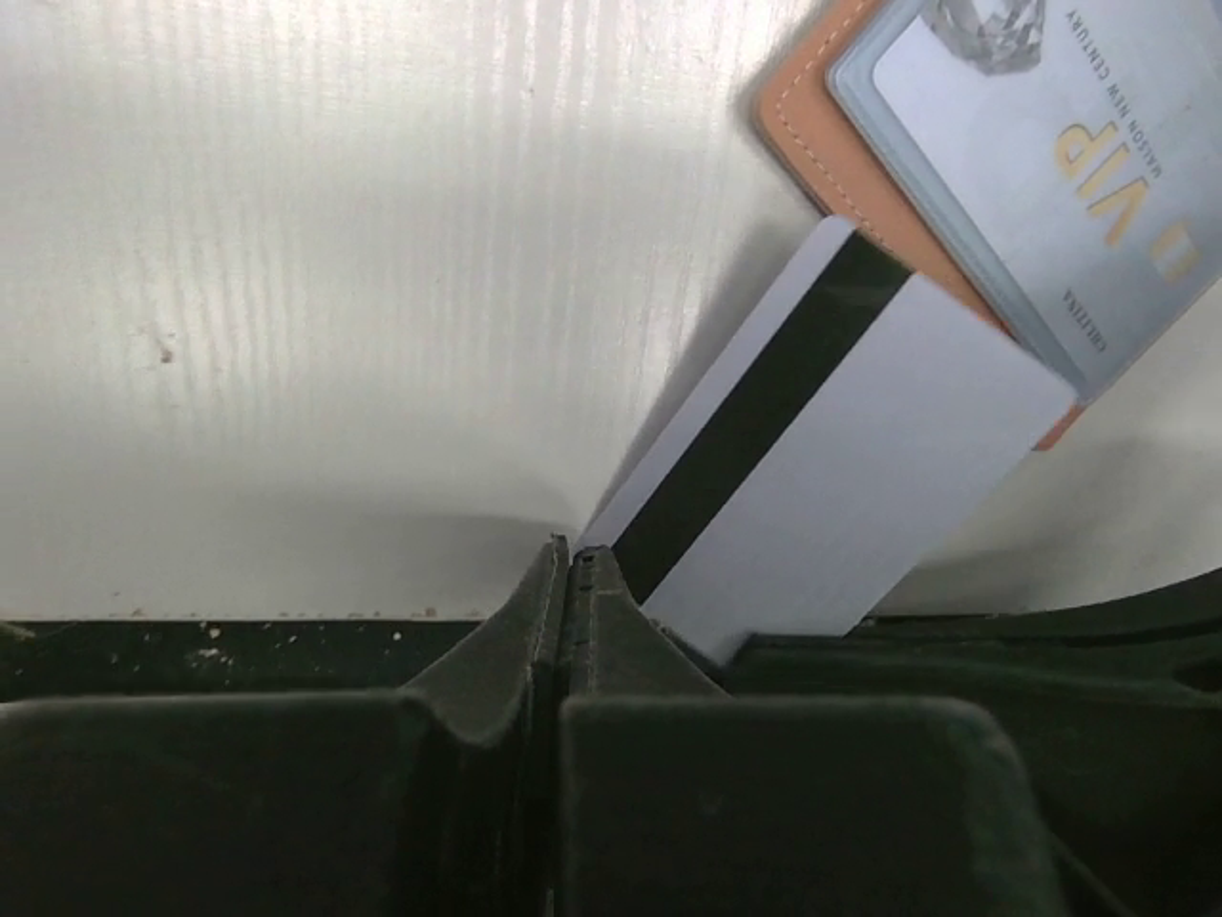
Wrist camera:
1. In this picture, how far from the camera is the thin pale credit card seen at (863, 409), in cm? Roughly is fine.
14 centimeters
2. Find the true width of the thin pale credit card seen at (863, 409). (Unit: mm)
55 millimeters
